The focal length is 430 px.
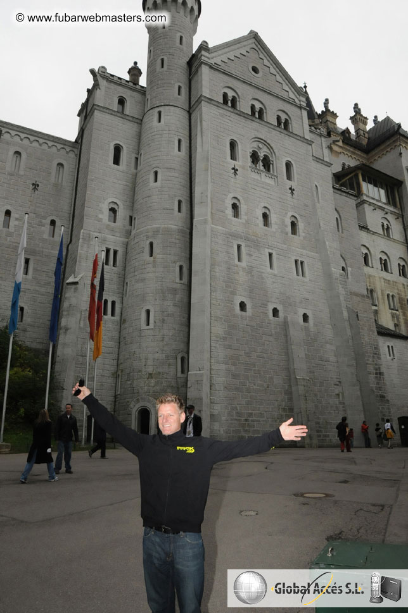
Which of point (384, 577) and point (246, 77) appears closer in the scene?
point (384, 577)

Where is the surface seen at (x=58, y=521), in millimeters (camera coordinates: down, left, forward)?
(3259, 2200, 6449)

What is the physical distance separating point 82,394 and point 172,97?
31.5 metres

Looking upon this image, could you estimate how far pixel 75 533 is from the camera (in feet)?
19.2

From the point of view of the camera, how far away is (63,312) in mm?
25312

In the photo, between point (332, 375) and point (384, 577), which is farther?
point (332, 375)

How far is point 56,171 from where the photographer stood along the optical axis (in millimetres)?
31859

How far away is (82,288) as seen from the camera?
84.0 ft

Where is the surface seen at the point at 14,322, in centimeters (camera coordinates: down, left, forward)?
(72, 832, 1875)

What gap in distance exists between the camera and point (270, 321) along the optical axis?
26750 millimetres

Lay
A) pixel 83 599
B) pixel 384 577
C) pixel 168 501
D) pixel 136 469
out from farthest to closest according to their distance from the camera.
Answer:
pixel 136 469
pixel 83 599
pixel 168 501
pixel 384 577

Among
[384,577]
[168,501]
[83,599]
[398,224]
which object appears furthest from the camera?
[398,224]

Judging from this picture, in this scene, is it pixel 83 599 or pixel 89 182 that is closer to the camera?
pixel 83 599

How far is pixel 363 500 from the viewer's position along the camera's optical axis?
7.73 metres

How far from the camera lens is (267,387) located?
24859 mm

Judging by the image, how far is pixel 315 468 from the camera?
12531 mm

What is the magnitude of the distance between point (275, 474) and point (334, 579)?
30.6 feet

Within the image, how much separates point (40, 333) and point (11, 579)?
24.6m

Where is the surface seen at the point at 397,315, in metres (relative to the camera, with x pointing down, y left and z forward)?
(0.83, -18.22, 40.12)

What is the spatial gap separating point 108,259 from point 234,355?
34.1 ft

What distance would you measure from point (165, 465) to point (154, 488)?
0.18m

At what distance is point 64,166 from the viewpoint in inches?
1268

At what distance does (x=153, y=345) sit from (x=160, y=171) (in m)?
12.0
